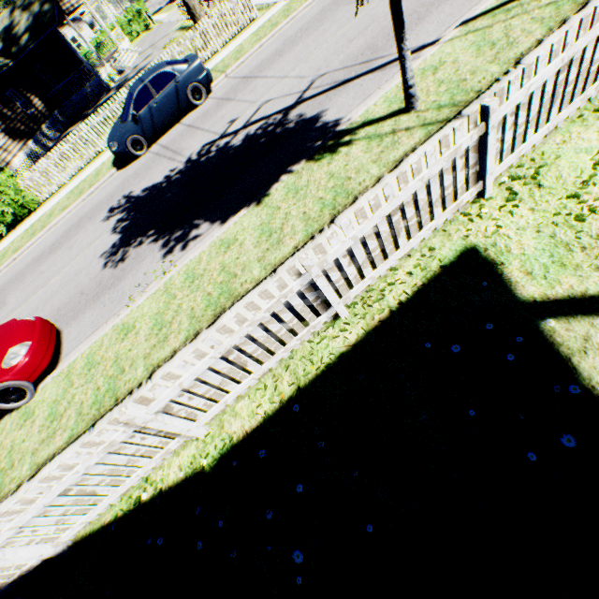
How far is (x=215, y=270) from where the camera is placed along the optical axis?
225 inches

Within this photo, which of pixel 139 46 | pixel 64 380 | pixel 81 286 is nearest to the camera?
pixel 64 380

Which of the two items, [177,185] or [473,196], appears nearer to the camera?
[473,196]

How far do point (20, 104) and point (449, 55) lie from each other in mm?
30208

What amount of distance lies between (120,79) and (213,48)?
1667 centimetres

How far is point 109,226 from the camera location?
31.2ft

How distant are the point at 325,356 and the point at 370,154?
12.5ft

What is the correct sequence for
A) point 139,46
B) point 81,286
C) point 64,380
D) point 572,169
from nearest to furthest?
1. point 572,169
2. point 64,380
3. point 81,286
4. point 139,46

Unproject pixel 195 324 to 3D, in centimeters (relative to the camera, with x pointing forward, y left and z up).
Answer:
(521, 182, -43)

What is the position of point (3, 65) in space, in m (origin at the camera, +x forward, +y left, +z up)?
(20.89, 20.66, 16.35)

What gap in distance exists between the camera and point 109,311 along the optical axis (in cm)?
696

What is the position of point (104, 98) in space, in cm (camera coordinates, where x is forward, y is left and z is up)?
(2377, 1548, 1593)

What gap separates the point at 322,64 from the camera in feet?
28.3

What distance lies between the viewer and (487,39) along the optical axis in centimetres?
562

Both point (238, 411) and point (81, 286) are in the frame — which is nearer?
point (238, 411)

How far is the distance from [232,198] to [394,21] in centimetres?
434

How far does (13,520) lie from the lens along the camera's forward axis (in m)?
3.35

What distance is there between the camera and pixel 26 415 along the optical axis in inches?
240

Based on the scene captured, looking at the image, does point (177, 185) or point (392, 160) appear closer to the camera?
point (392, 160)

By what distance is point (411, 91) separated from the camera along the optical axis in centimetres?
525

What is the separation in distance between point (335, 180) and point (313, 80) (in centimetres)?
485

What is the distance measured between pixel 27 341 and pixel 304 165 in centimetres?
680

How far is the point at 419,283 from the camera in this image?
3855 mm
